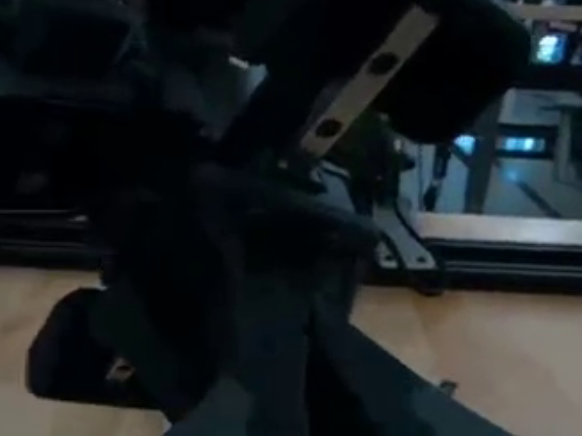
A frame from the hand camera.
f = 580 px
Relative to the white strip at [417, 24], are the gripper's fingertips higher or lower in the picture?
lower
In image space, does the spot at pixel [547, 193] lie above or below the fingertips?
above
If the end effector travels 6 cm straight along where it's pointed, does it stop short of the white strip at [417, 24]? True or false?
false
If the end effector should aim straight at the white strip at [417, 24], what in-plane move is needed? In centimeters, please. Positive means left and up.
(-2.5, 5.4)
